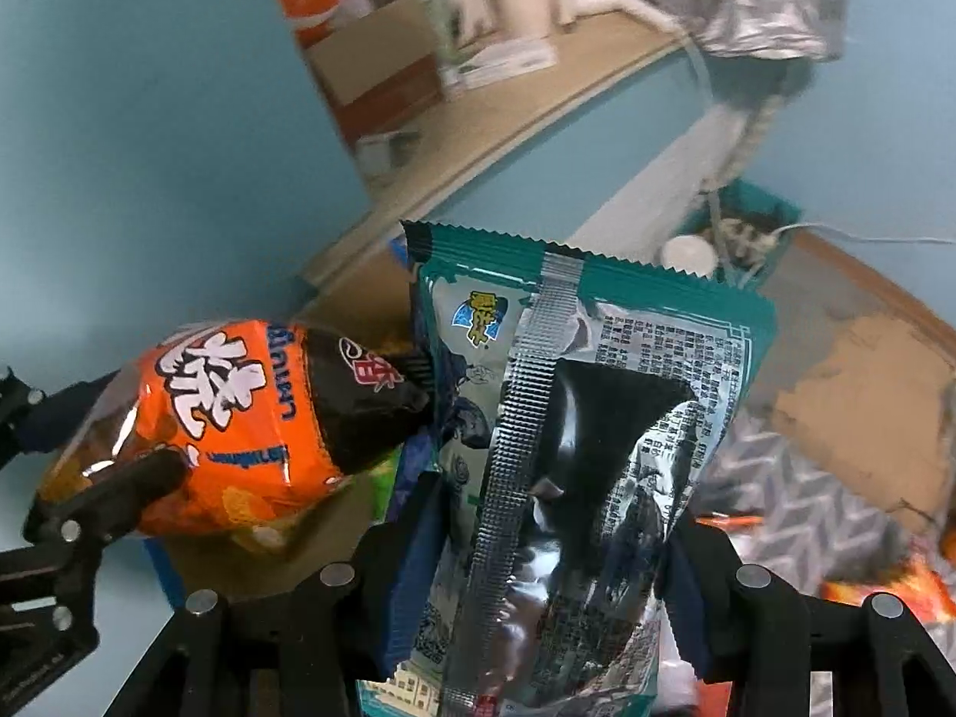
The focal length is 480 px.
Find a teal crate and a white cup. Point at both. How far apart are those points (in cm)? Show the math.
Teal crate: at (751, 224), depth ≈ 122.1 cm
White cup: at (689, 255), depth ≈ 99.7 cm
Difference across the image ≈ 30.9 cm
Depth difference = 122.1 - 99.7 = 22.4 cm
Total distance = sqrt(difference across the image^2 + depth difference^2) = sqrt(30.9^2 + 22.4^2) = 38.2 cm
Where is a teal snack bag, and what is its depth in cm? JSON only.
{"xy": [566, 485], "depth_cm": 9.9}
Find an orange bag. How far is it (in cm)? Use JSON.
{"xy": [235, 424], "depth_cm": 12.0}
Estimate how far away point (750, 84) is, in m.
0.93
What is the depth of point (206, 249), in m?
0.34
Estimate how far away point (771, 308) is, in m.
0.11
